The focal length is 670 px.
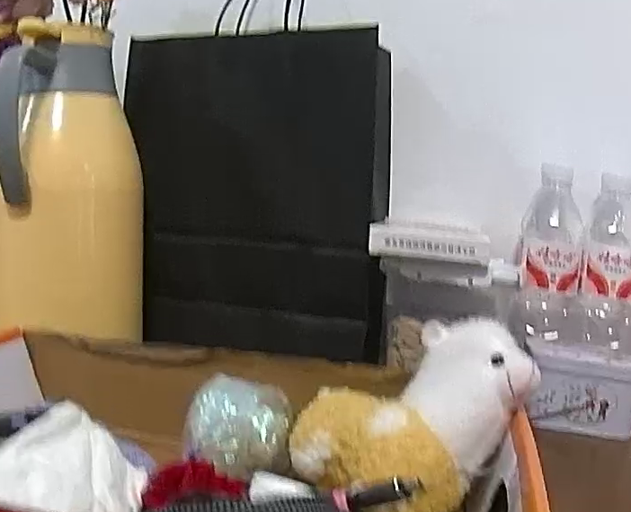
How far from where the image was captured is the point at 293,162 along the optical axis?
1.958 ft

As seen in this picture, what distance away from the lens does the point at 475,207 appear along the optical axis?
0.67m

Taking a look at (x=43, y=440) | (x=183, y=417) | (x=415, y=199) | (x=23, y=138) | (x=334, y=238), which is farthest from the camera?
(x=415, y=199)

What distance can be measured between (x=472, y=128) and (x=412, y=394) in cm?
41.1

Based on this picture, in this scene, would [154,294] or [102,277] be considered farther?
[154,294]

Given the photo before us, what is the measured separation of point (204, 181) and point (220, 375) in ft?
0.93

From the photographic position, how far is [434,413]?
0.31 meters

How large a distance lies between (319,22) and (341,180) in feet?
0.72

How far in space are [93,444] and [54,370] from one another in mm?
159

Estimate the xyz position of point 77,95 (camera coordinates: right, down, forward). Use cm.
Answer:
(-18.7, -13.9, 51.5)

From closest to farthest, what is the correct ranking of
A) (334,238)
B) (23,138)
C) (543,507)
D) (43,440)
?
1. (543,507)
2. (43,440)
3. (23,138)
4. (334,238)

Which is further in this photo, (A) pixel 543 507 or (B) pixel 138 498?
(B) pixel 138 498

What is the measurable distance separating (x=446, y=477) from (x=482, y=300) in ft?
0.88

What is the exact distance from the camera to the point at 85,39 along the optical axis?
20.43 inches

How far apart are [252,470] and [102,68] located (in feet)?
1.20

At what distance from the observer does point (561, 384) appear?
20.81 inches

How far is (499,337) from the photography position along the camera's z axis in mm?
333

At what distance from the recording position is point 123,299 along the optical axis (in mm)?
540

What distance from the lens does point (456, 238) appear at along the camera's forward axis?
525 mm

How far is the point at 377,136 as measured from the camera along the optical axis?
1.909 ft

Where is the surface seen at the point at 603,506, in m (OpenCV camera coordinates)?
(0.190, 0.148, 0.380)

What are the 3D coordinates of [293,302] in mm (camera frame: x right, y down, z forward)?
(-20, 41, 599)

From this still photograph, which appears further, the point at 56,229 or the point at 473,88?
the point at 473,88
